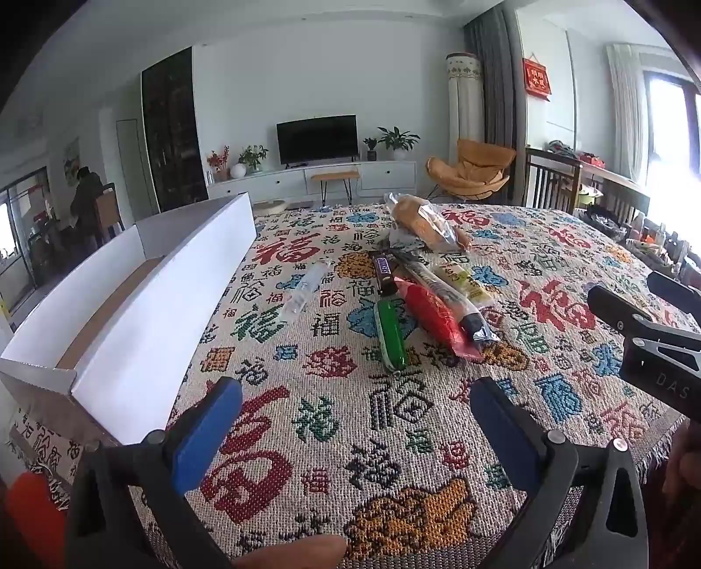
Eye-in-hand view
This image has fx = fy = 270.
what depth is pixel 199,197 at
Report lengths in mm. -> Around 2690 millimeters
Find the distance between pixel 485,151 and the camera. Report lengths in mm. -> Around 2018 millimeters
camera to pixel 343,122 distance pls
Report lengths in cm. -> Around 243.5 centimeters
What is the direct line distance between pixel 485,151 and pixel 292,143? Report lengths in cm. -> Around 200.0 centimeters
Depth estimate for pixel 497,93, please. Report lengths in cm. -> Around 178.7 centimeters
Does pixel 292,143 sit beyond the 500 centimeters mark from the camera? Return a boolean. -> False
